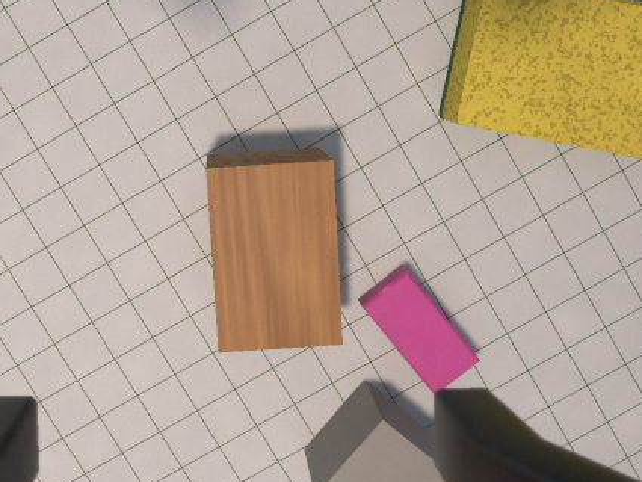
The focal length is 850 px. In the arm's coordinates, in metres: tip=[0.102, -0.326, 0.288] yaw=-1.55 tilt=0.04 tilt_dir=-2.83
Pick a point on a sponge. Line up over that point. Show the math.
Sponge: at (577, 68)
Going straight down, the gripper lands at: (223, 191)
Gap right in the image ≈ 0.160 m
Gap up in the image ≈ 0.050 m
Image right, in the arm's axes = (cos(yaw), sin(yaw)) = (cos(-1.55), sin(-1.55)) = (0.021, -1.000)
Image up, in the arm's axes = (-sin(yaw), cos(yaw)) = (1.000, 0.021)
Move = gap right × image right + gap up × image up = 0.160 × (0.021, -1.000) + 0.050 × (1.000, 0.021) = (0.053, -0.159) m
Goal = tip + move = (0.102, -0.326) + (0.053, -0.159) = (0.155, -0.485) m
Distance to move = √(0.053² + (-0.159)²) = 0.168 m
Already lined up (within 0.02 m)? 0.168 ≥ 0.02, so no
